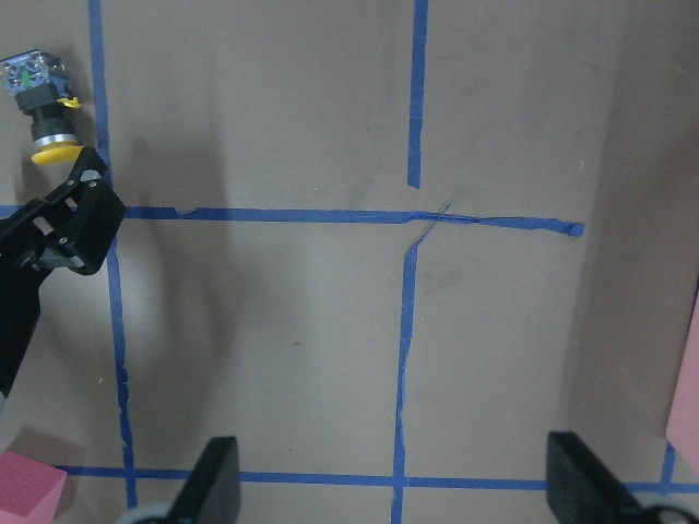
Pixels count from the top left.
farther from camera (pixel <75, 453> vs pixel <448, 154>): pixel <75, 453>
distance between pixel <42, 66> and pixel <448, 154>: 30.0 cm
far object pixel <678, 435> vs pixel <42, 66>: pixel <678, 435>
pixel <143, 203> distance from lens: 40.4 cm
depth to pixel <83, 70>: 38.4 cm
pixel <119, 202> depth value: 35.6 cm
